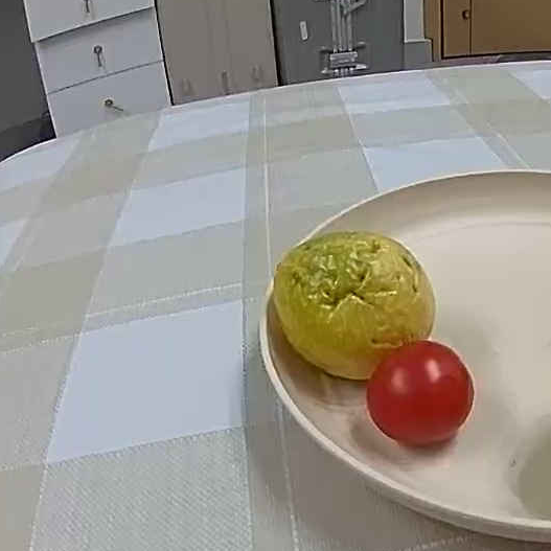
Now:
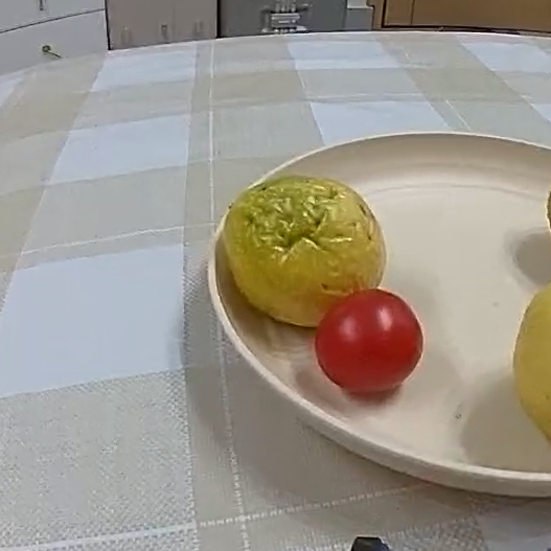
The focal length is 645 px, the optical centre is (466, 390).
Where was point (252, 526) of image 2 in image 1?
out of view
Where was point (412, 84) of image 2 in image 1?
[465, 121]
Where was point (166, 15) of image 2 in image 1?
[224, 63]
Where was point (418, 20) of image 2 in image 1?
[476, 49]
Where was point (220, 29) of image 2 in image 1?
[279, 73]
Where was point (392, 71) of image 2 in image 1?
[444, 109]
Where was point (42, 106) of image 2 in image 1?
[100, 167]
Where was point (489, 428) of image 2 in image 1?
[543, 475]
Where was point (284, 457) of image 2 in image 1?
[342, 511]
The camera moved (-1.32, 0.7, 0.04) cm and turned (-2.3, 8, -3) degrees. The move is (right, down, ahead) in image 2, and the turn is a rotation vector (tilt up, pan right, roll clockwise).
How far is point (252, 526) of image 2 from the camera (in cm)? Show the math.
Same point in image 1: out of view, so can't triangulate
Depth by eye ≈ 18.1 cm
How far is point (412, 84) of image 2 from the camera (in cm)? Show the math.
Same point in image 1: (465, 121)
Lens distortion: too large to triangulate
Depth by eye ≈ 47.2 cm
